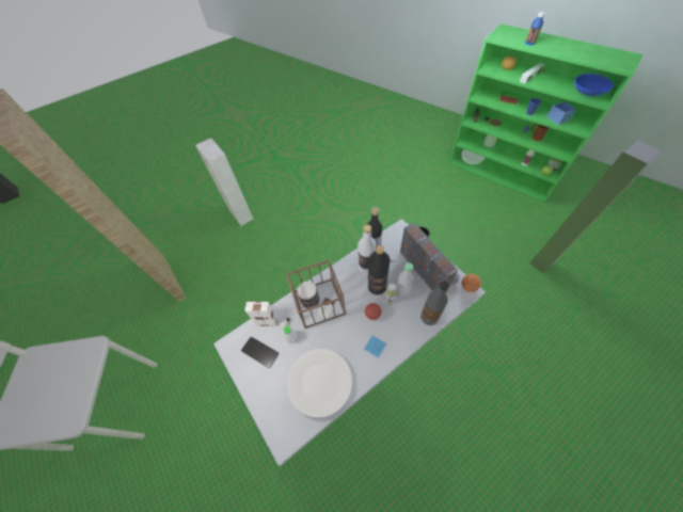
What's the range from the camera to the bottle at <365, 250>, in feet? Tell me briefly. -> Roughly 4.4 feet.
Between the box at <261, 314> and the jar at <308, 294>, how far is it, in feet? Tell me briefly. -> Roughly 0.7 feet.
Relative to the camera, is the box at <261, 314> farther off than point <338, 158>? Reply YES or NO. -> NO
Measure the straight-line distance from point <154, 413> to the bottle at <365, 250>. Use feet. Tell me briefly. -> 5.0 feet
